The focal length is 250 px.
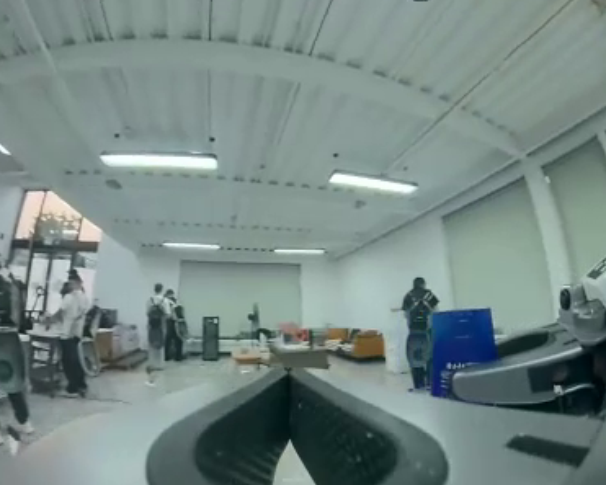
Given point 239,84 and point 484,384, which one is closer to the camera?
point 484,384

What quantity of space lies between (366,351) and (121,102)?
18.827ft

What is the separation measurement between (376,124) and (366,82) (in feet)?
2.25

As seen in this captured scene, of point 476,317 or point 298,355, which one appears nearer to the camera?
point 476,317

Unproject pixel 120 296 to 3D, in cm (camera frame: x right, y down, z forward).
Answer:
(-447.8, 131.1, 512.0)

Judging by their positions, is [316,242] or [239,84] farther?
[316,242]

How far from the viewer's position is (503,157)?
9.066 feet

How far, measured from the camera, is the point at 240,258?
19.798 ft

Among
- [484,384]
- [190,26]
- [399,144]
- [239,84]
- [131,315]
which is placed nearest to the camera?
[484,384]

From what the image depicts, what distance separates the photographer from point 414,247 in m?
4.63

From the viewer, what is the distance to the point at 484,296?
326.4cm

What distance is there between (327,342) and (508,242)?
15.608 feet

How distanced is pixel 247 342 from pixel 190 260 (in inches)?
97.42

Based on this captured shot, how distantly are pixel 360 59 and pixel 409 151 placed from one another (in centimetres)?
122.7

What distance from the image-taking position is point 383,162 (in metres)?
3.11

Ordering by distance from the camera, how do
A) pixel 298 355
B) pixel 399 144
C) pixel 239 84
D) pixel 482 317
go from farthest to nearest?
pixel 399 144, pixel 298 355, pixel 239 84, pixel 482 317

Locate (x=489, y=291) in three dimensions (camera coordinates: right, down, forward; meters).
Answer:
(2.766, 0.702, 3.201)

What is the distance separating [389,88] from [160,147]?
2414mm

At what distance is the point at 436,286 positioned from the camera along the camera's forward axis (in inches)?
159.49

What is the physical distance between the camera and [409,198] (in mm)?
4229

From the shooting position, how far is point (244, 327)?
19.392 ft

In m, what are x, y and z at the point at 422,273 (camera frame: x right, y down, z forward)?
(2.228, 0.568, 4.403)

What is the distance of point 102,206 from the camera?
3556 mm
